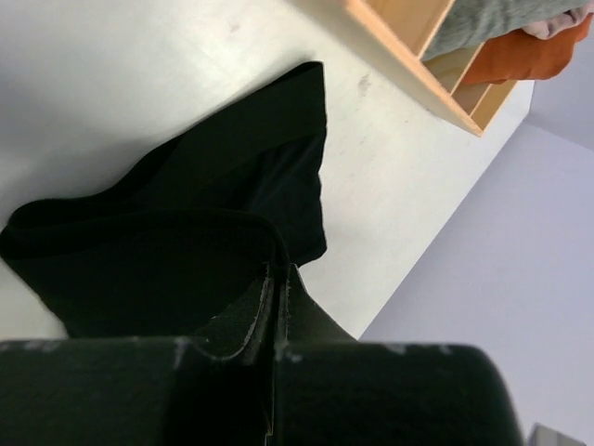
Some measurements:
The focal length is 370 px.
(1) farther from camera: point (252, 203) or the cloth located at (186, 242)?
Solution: point (252, 203)
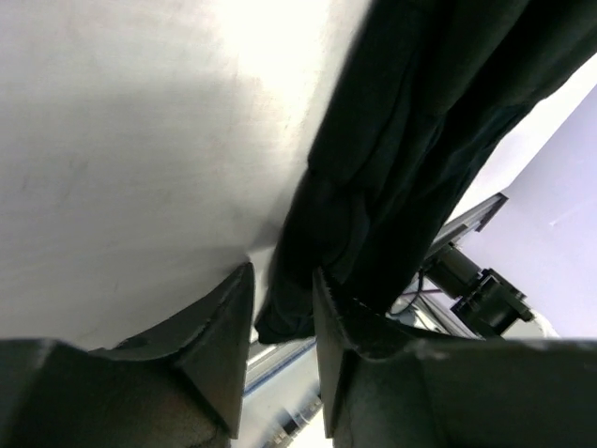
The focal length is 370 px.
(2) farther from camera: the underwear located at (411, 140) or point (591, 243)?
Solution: point (591, 243)
